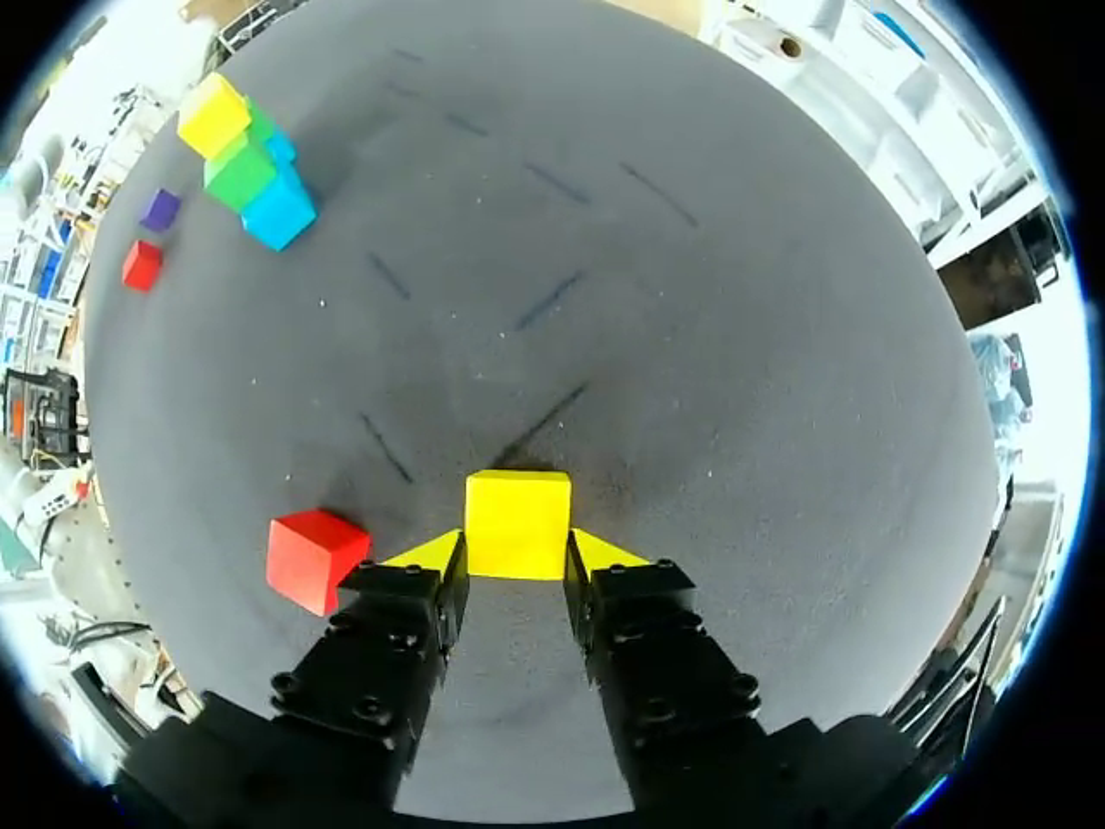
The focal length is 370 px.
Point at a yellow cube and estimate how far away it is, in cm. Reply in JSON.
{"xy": [515, 510], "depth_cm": 9.9}
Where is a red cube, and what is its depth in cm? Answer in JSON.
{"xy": [316, 548], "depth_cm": 10.4}
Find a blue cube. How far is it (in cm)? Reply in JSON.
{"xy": [282, 211], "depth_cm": 13.5}
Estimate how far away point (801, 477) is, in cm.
12.3
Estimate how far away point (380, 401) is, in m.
0.139
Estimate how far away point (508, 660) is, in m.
0.124
